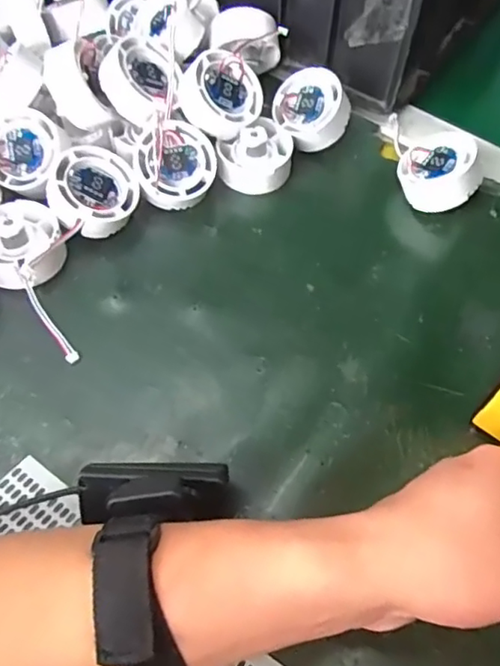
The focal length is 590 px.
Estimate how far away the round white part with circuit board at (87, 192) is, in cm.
38.7
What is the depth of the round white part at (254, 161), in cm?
42.6
